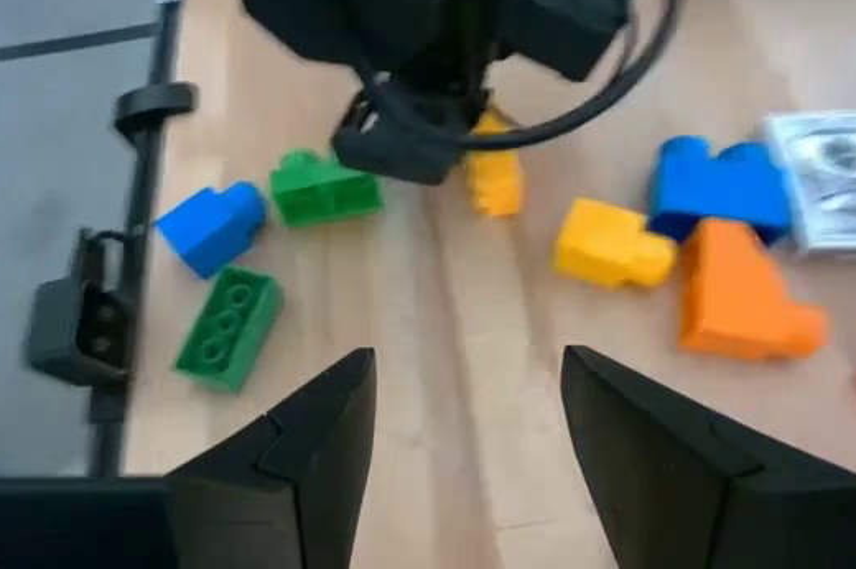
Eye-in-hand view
If a scanner moves across this frame left to right, which of the yellow brick at (613, 254) or the green brick at (239, 311) gets scanned earlier?
Answer:
The green brick
Which way does the yellow brick at (613, 254) slide in the picture if it's pulled away from the green brick at (239, 311), right or left?
Answer:
Right
Should a rope on the blue brick at (726, 188) be pulled rightwards to centre it in the frame?
Answer:
No
Would taping a card over the right half of the image leave the blue brick at (726, 188) mostly uncovered?
Answer:
No
